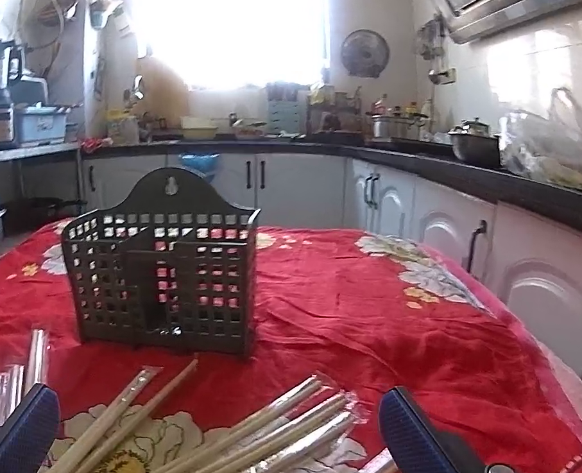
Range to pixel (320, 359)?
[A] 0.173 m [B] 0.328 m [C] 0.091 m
B
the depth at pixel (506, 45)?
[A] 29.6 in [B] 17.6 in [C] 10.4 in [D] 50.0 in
D
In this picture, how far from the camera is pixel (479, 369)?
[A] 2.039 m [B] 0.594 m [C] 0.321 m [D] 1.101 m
C
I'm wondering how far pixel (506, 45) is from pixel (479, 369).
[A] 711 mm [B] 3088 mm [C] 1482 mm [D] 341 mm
C
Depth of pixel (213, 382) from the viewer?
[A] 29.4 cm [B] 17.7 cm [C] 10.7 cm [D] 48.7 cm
A
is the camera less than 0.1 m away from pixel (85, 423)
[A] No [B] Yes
A
